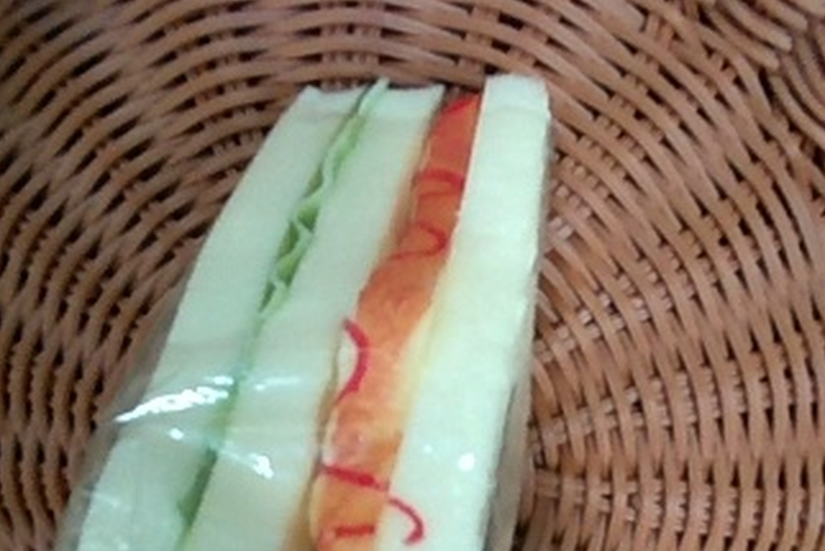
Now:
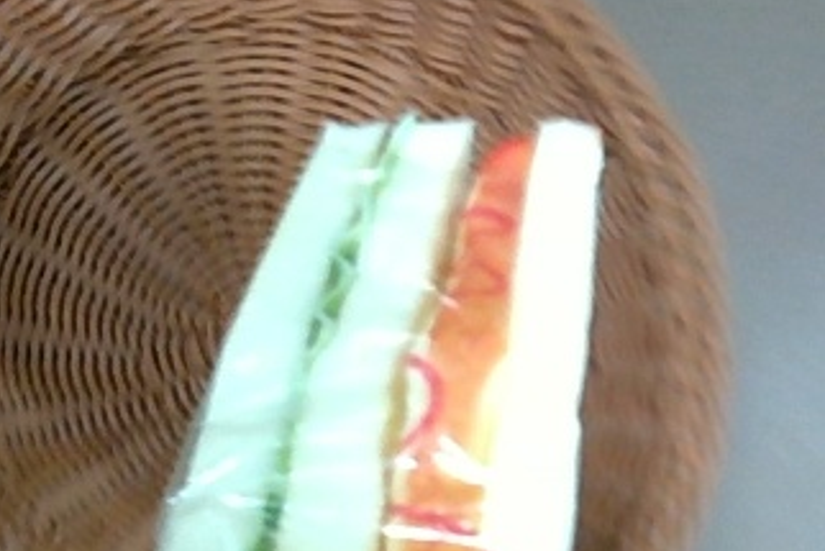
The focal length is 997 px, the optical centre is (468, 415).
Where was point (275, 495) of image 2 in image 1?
moved
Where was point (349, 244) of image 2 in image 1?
moved
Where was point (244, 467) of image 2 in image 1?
moved
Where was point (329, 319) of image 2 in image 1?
moved
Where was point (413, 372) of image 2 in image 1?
moved
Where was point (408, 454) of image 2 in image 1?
moved
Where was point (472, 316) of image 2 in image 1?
moved
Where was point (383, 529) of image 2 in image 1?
moved
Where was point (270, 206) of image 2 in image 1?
hidden
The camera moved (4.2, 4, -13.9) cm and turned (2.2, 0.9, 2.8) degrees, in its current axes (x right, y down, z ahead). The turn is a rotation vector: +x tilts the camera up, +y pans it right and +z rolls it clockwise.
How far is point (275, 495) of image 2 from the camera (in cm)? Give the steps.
Same point in image 1: it moved, so can't triangulate
Depth by eye ≈ 11.5 cm
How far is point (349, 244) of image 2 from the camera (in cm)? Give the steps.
Same point in image 1: it moved, so can't triangulate
Depth by eye ≈ 14.2 cm
